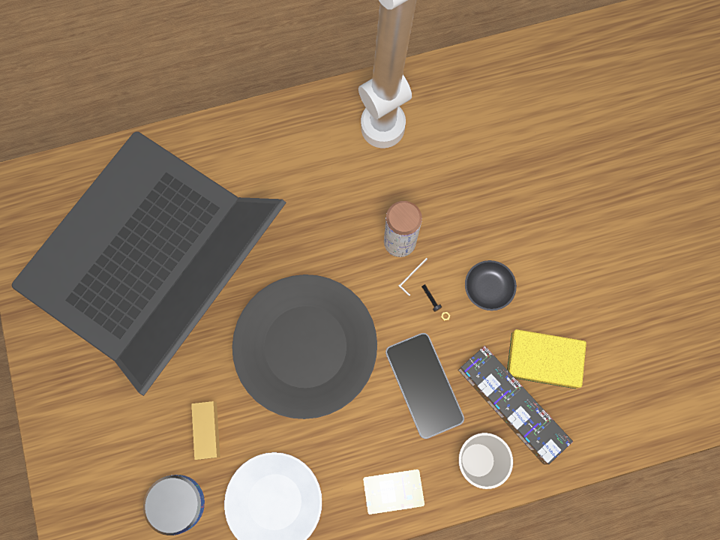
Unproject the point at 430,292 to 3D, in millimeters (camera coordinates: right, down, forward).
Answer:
(112, 37, 1193)

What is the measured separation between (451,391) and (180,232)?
505 millimetres

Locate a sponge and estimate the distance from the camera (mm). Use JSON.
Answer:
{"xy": [547, 358], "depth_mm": 1148}

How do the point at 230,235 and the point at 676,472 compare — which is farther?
the point at 676,472

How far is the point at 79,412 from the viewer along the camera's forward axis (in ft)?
3.802

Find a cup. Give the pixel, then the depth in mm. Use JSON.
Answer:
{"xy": [485, 460], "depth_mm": 1136}

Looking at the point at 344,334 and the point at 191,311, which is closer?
the point at 191,311

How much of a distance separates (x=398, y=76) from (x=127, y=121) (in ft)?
4.849

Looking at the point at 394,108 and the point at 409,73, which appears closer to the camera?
the point at 394,108

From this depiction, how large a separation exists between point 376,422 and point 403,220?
317mm

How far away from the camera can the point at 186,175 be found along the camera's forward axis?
4.066 feet

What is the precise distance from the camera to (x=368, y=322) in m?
1.173

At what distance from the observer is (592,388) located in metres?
1.165

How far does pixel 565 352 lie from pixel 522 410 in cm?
11.6

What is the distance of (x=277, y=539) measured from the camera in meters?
1.102

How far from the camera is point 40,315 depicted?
119.6 centimetres

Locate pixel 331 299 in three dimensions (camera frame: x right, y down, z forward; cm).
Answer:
(-4.6, 4.7, 118.9)

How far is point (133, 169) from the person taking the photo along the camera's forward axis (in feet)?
4.076

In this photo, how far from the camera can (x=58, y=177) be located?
1.252 metres
